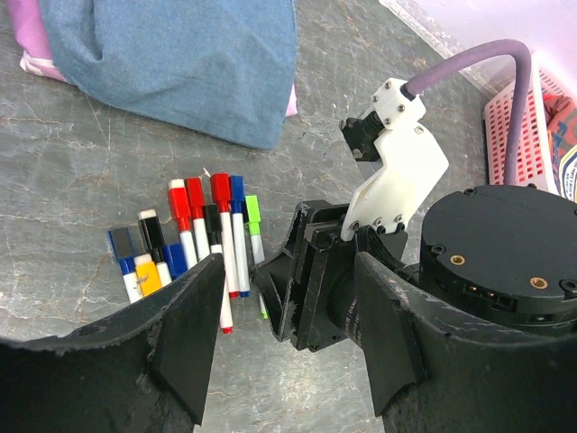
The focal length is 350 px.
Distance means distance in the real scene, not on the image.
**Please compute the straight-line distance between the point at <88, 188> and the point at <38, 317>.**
3.6in

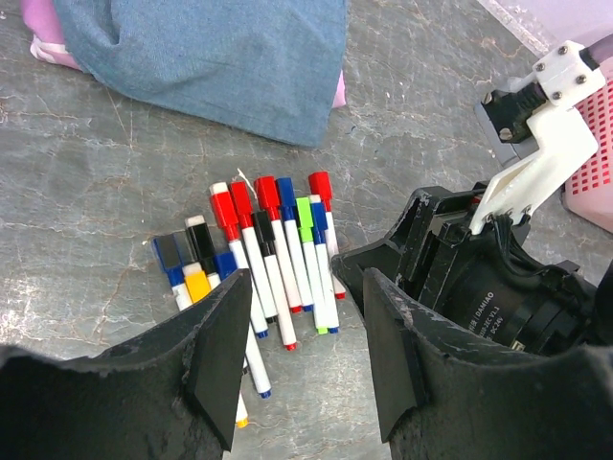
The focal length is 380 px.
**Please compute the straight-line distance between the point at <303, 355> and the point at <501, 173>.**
7.5in

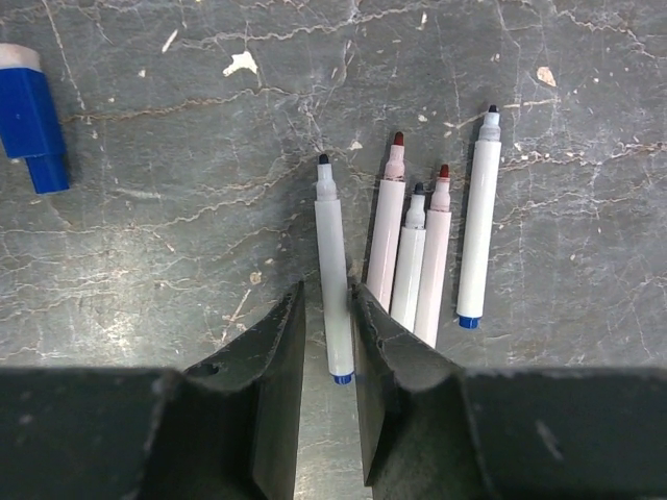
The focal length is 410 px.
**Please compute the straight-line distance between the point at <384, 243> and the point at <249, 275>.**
2.0in

